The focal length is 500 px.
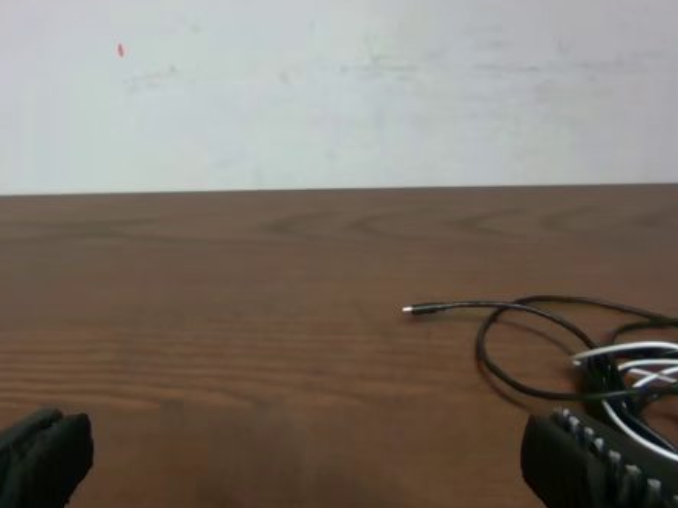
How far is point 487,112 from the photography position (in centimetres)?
58.3

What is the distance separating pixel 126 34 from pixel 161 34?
38mm

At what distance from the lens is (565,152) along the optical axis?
61.3 centimetres

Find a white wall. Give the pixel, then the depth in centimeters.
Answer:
(306,78), 55.2 centimeters

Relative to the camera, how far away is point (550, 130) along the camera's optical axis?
1.964 ft

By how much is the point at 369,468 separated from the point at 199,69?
450 millimetres

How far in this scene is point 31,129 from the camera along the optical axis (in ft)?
1.84

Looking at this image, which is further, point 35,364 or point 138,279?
point 138,279

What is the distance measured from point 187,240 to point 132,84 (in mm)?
197

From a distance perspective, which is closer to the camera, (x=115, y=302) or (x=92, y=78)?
(x=115, y=302)

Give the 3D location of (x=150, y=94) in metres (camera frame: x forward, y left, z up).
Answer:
(0.550, 0.212, 0.180)

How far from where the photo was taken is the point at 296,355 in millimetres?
358

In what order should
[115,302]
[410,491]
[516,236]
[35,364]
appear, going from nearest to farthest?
[410,491]
[35,364]
[115,302]
[516,236]

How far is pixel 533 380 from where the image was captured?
34.3 cm

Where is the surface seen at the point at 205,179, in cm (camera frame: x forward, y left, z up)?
(60.2, 16.4, 9.0)

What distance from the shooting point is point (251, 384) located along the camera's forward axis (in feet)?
1.09

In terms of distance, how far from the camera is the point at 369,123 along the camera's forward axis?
0.58 meters

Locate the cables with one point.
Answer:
(674, 386)

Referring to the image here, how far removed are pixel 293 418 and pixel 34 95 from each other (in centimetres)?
48.6
